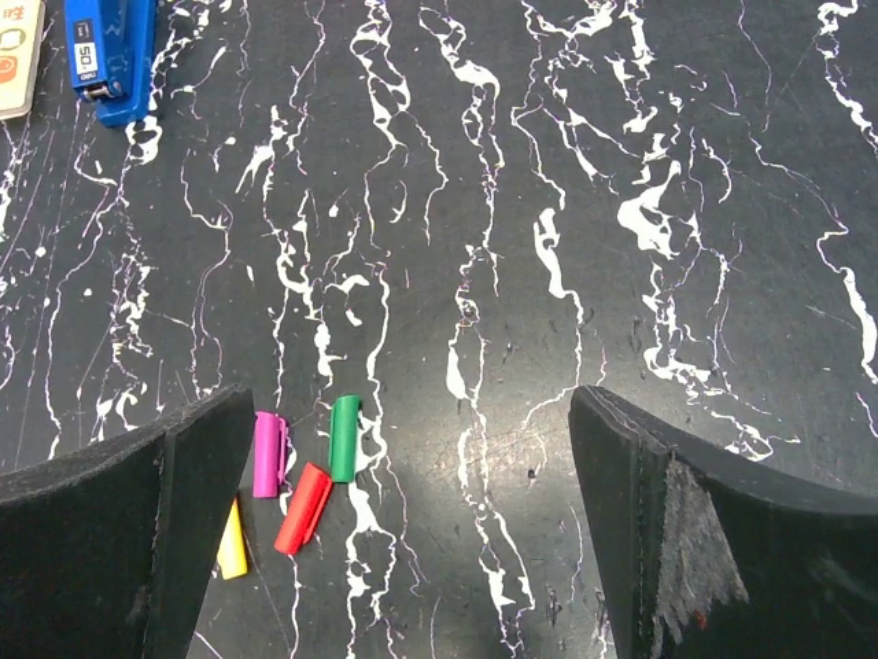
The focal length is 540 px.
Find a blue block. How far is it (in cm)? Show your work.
Location: (110, 48)
Opposite edges: (69, 63), (151, 63)
Span in pixels = 151 − 69 = 82 px
Actual span ≈ 5.0 cm
Depth = focal length × actual span / span in pixels = 540 × 5.0 / 82 = 32.9 cm
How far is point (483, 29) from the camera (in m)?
0.339
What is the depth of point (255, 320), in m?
0.298
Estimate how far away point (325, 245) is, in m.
0.307
